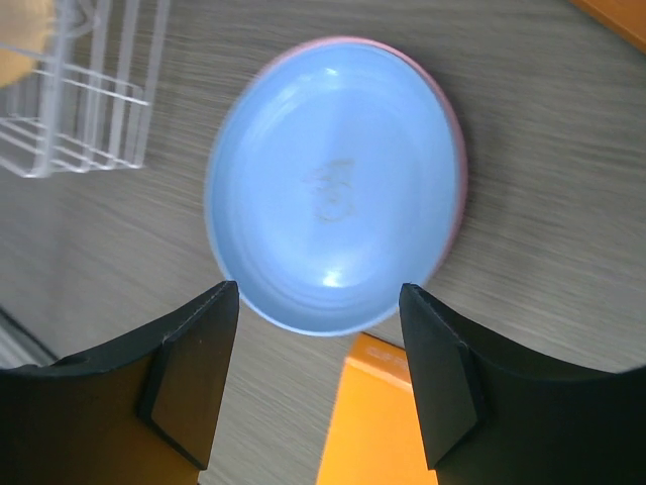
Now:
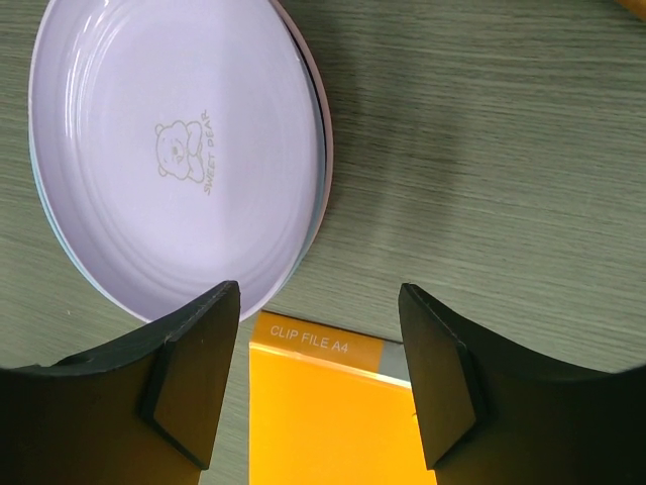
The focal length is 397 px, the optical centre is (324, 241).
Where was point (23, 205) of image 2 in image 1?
[180, 212]
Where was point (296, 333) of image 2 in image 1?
[390, 357]
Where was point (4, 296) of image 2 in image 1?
[141, 284]
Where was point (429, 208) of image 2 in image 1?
[533, 264]
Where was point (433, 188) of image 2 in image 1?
[539, 246]
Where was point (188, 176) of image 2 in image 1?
[327, 206]
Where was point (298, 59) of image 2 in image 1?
[443, 127]
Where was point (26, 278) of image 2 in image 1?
[164, 271]
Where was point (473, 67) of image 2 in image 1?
[590, 150]
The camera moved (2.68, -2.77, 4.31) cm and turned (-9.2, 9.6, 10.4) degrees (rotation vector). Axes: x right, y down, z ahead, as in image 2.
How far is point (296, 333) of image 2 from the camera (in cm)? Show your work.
In image 1: (390, 357)
Lens distortion: small
With the camera's turn undone = (390, 357) rotated by (9.2, -9.6, -10.4) degrees = (335, 282)
Shift in y = 282 - 333 = -51 px
Pixels from centre = 282 - 241 = 41 px
Depth = (focal length * move down - pixels from centre * move ahead) / shift = (397 * (-2.77) - 41 * 4.31) / (-51) = (-1099.69 - 176.71) / (-51) = -1276.4 / (-51) = 25.0 cm
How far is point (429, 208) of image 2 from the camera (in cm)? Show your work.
In image 1: (533, 264)
Lens distortion: small
With the camera's turn undone = (533, 264) rotated by (9.2, -9.6, -10.4) degrees = (451, 171)
Shift in y = 171 - 208 = -37 px
Pixels from centre = 171 - 241 = -70 px
Depth = (focal length * move down - pixels from centre * move ahead) / shift = (397 * (-2.77) - (-70) * 4.31) / (-37) = (-1099.69 - (-301.7)) / (-37) = -797.99 / (-37) = 21.6 cm
